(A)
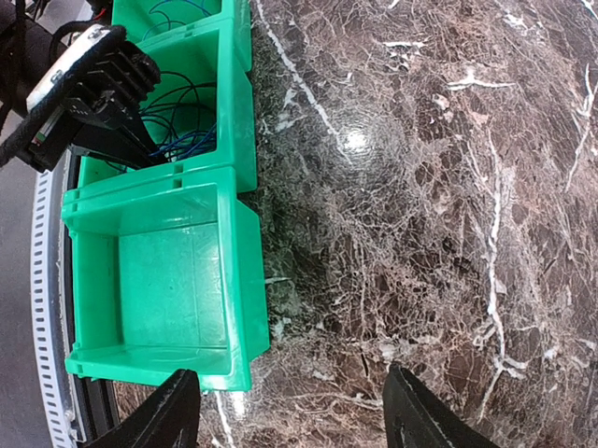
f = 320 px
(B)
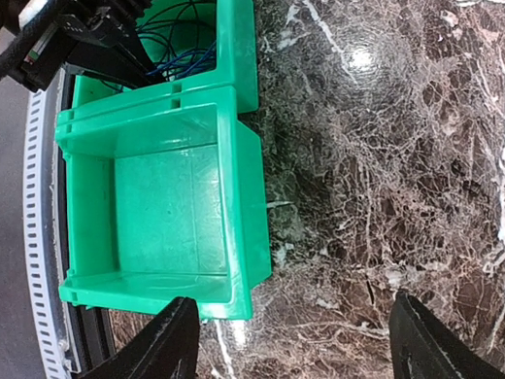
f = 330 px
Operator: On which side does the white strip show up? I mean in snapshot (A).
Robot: left
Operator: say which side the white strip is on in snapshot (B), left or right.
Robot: left
